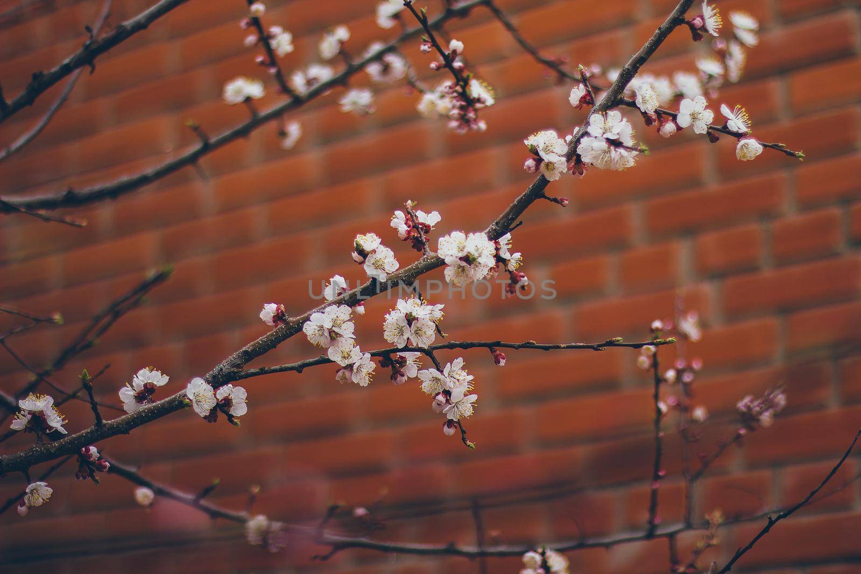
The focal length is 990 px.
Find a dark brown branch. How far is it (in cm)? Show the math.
Location: (460, 346)
Edge pixels: (236, 377), (674, 339)
Size in pixels = √((674 − 236)² + (377 − 339)²) = 440 px
Real size ≈ 32.9 cm
Distance = focal length × real size ÷ size in pixels = 990 × 32.9 ÷ 440 = 74.0 cm
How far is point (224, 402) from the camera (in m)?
0.79
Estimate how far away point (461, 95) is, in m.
0.95
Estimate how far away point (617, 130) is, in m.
0.76
